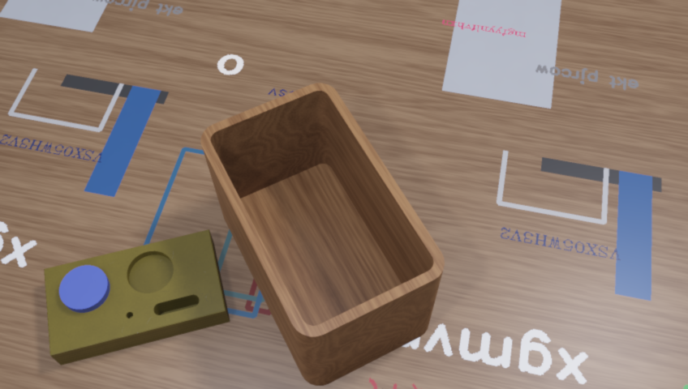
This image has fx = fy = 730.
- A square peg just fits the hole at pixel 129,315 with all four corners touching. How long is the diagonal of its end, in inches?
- about 0.2in
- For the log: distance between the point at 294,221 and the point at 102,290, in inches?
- about 5.4in
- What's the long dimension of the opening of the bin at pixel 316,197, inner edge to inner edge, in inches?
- about 5.6in
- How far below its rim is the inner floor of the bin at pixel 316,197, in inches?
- about 3.4in
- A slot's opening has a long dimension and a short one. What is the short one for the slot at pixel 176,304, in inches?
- about 0.3in
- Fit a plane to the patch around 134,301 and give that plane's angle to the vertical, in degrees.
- about 90 degrees
